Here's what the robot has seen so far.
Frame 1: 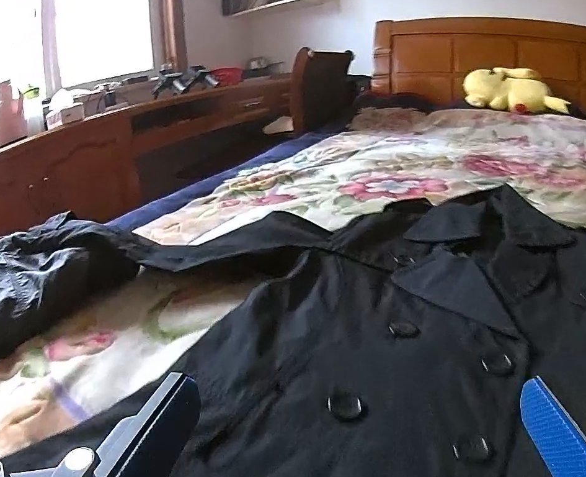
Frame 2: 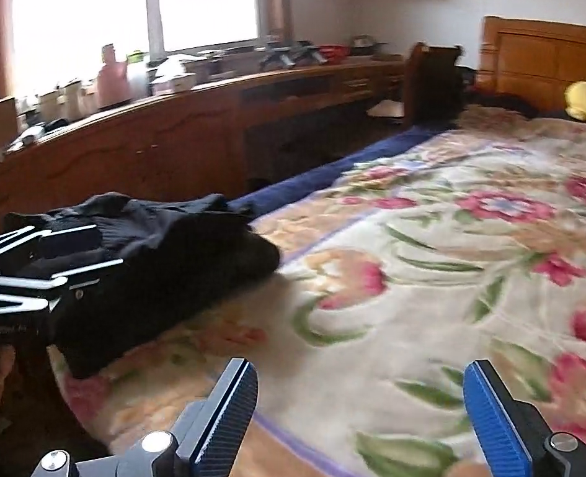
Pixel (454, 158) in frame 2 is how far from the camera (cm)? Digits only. 101.6
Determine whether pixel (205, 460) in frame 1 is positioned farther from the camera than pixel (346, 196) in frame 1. no
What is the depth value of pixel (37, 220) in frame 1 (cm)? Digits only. 97.9
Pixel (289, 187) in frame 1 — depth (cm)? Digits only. 84.7
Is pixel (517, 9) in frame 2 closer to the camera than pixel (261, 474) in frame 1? no
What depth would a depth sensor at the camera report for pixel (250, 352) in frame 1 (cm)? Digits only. 33.8
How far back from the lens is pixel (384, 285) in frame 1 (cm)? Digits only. 39.3
